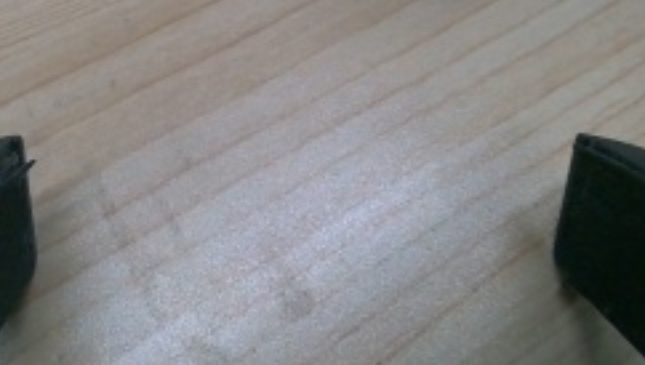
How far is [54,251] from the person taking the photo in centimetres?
9.3

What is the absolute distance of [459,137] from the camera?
112 mm

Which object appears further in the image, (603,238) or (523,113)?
(523,113)

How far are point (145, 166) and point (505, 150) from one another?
0.215 feet

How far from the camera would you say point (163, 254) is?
0.313 feet

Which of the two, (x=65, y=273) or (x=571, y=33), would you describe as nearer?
(x=65, y=273)

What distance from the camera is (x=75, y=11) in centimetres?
11.1

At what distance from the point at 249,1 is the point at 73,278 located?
0.065m

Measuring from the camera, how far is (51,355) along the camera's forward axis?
0.087 metres

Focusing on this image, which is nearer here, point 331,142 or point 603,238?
point 603,238

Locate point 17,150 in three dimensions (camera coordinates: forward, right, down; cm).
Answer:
(7.5, -4.3, -0.4)

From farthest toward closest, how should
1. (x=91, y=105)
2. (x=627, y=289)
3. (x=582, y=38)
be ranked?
(x=582, y=38) → (x=91, y=105) → (x=627, y=289)

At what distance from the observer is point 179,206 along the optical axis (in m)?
0.099

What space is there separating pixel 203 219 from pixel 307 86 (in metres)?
0.033

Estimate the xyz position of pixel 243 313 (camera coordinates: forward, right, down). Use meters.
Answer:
(0.094, -0.013, 0.021)

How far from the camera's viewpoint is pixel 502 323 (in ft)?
0.325

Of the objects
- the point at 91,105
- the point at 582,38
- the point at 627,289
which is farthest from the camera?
the point at 582,38

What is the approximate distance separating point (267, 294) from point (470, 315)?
32 millimetres

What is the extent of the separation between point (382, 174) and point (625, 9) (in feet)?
0.220

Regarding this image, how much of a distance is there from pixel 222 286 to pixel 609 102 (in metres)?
0.081

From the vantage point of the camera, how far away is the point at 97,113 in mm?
103

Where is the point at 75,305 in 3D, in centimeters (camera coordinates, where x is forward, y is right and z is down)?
(9.0, -4.0, 2.0)

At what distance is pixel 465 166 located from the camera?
0.109 metres
